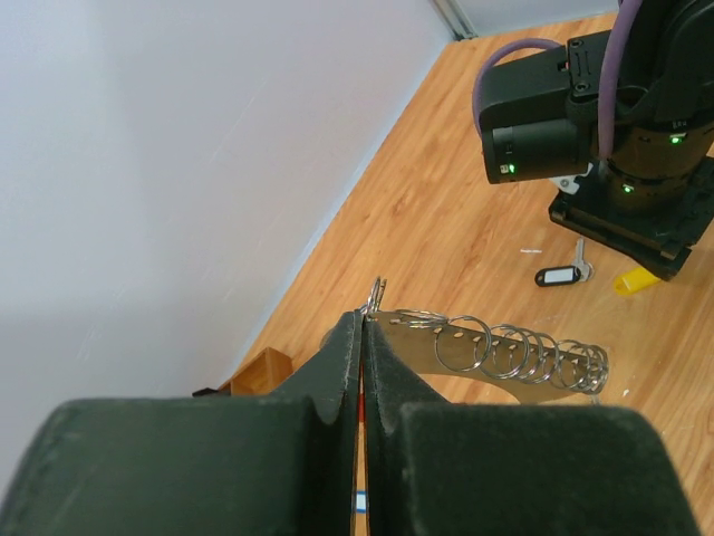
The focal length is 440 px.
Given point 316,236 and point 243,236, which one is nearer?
point 243,236

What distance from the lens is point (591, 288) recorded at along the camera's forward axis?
17.23 inches

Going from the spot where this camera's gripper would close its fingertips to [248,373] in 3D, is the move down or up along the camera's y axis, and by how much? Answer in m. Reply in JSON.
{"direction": "down", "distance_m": 0.145}

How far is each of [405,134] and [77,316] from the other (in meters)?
0.618

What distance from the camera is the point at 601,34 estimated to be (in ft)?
0.751

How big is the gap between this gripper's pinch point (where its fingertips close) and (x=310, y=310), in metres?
0.591

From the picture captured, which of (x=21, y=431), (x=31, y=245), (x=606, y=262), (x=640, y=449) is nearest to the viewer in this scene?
(x=640, y=449)

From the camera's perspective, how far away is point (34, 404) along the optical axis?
641 millimetres

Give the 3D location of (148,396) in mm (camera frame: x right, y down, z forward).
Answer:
(-365, 212, 734)

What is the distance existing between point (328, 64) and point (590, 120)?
625 mm

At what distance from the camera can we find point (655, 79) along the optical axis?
195mm

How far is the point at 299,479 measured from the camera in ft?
0.115

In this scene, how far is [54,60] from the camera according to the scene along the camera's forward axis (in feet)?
1.816

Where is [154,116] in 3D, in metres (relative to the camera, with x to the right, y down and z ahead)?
(-0.307, -0.227, 0.633)

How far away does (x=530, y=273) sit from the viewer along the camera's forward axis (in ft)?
1.619

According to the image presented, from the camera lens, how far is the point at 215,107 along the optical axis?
26.58 inches

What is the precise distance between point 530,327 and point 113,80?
2.059 feet

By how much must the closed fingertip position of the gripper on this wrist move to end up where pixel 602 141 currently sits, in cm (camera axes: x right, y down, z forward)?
(12.9, -8.9, 8.3)

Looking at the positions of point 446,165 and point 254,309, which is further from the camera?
point 254,309

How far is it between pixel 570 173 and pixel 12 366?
0.746 meters

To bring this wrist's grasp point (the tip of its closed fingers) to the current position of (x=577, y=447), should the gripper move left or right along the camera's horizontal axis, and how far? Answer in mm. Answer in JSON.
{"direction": "right", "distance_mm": 17}

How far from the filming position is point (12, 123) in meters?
0.547

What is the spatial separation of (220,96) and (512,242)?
0.491 m

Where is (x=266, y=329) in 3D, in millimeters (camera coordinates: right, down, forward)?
(-178, 105, 793)

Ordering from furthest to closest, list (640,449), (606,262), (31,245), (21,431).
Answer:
(21,431), (31,245), (606,262), (640,449)

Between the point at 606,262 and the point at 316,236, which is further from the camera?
the point at 316,236

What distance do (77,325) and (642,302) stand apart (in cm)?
73.3
